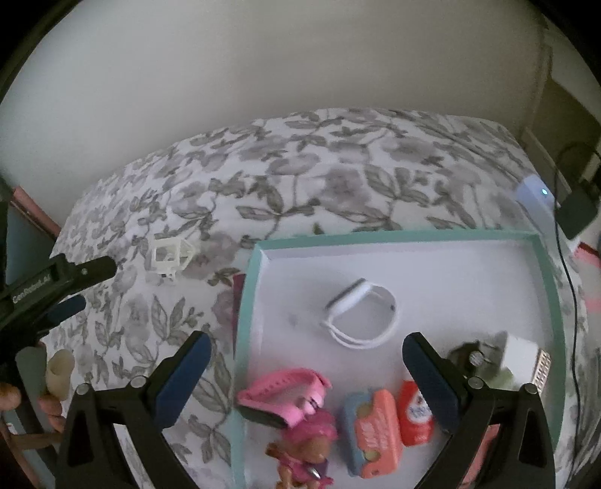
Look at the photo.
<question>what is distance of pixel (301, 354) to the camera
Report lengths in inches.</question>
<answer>Roughly 7 inches.</answer>
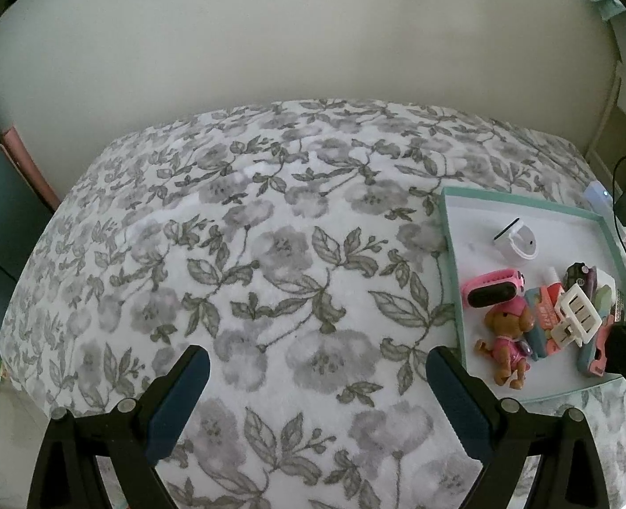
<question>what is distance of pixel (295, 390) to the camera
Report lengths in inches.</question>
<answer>Roughly 8 inches.</answer>
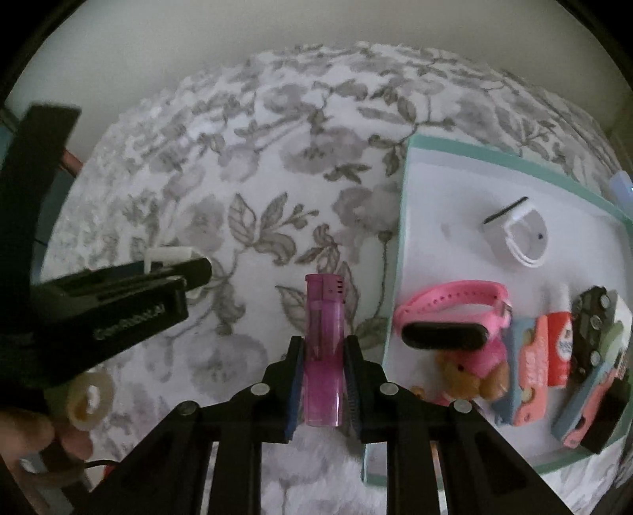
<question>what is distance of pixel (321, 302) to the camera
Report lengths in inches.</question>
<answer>Roughly 5 inches.</answer>
